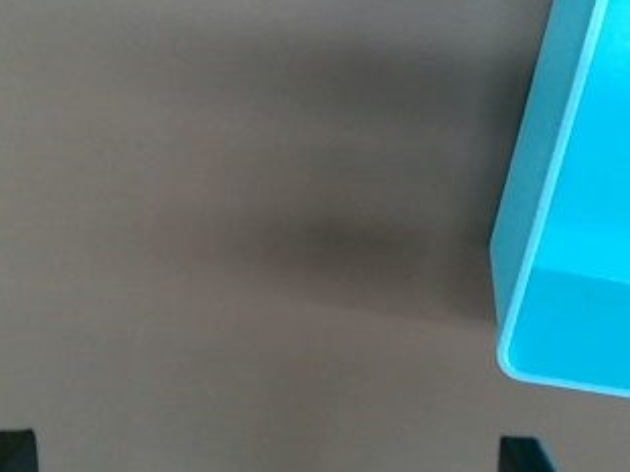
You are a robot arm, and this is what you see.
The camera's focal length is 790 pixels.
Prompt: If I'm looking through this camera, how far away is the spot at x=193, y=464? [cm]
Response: 51.2 cm

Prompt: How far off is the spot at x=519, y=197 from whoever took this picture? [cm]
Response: 37.1 cm

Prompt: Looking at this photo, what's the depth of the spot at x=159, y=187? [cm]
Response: 43.2 cm

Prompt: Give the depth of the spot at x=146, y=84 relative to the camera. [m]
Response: 0.407 m

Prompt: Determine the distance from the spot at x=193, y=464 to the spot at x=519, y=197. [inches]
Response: 10.9 in

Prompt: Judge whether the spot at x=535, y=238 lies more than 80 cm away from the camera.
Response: no

